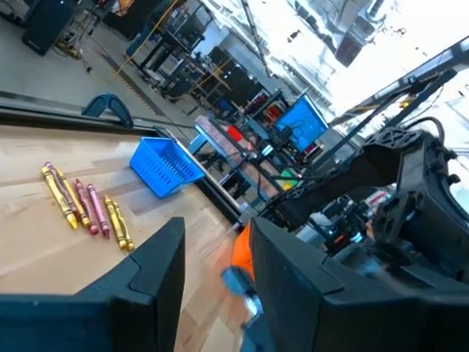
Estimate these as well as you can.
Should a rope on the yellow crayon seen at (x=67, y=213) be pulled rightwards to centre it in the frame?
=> Yes
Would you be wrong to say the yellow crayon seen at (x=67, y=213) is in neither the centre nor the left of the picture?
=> Yes
